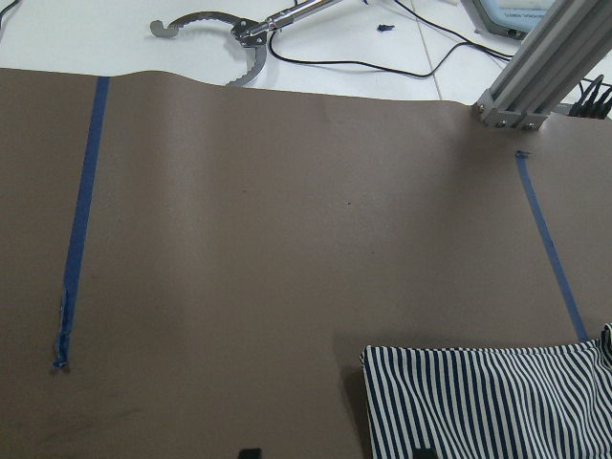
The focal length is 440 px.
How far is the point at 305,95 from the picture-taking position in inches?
17.00

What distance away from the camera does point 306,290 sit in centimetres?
34.0

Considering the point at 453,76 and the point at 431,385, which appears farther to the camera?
the point at 453,76

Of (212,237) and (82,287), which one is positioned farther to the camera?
(212,237)

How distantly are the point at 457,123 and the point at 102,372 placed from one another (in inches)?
15.30

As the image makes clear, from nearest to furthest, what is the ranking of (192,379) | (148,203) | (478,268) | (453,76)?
(192,379)
(148,203)
(478,268)
(453,76)

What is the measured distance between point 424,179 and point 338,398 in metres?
0.21

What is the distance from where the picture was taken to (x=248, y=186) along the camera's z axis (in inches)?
14.63

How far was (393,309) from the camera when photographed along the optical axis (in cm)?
34.7

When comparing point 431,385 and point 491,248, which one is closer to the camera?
point 431,385

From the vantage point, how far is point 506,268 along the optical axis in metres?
0.39

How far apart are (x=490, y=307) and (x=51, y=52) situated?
0.55 m

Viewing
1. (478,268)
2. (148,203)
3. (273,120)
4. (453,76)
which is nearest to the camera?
(148,203)

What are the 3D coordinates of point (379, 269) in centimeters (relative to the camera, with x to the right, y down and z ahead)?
(5.9, 3.0, 36.1)

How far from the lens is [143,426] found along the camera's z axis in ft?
0.90

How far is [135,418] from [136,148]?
0.21 m

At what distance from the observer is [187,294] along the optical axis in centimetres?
32.0

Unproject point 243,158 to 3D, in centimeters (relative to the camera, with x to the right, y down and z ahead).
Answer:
(-5.4, -6.4, 38.4)

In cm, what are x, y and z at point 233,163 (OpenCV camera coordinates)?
(-6.2, -5.9, 37.9)

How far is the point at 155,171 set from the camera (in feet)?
1.18

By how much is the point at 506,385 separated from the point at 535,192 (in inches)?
8.02

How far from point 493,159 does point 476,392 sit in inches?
9.23

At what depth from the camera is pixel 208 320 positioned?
0.31 m
